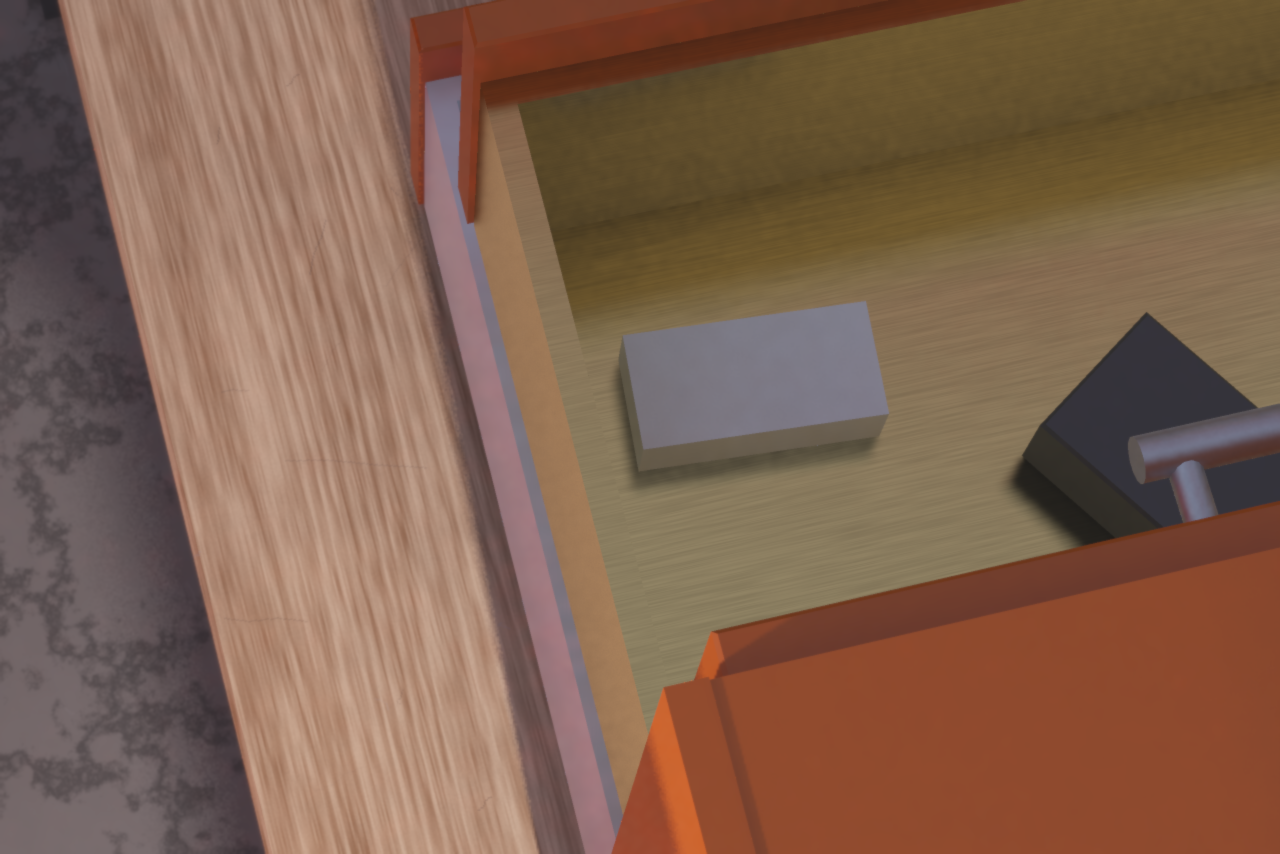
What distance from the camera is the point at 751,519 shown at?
2.960ft

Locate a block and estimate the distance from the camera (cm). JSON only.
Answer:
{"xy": [752, 385], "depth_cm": 89.3}

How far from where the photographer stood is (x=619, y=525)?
798 mm

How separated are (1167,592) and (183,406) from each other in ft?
1.64

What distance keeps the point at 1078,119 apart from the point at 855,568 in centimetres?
15.5

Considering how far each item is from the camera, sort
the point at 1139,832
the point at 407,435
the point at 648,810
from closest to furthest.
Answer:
1. the point at 1139,832
2. the point at 648,810
3. the point at 407,435

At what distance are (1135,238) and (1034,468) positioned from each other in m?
0.08

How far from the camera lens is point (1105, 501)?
0.89 meters

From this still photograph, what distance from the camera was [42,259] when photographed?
200.9 cm

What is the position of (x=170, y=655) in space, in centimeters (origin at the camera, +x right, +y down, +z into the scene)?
(-28.4, 13.8, 193.5)

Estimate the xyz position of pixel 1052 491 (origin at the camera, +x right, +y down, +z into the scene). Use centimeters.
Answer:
(11.8, 1.8, 91.1)

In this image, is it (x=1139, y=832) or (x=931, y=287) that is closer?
(x=1139, y=832)

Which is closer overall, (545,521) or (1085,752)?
(1085,752)

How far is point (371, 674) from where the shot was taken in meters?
1.03

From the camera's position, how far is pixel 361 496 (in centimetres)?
104.8

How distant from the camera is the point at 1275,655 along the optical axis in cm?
62.3

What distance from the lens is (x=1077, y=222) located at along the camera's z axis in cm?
93.7

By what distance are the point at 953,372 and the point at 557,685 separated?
16.1 cm
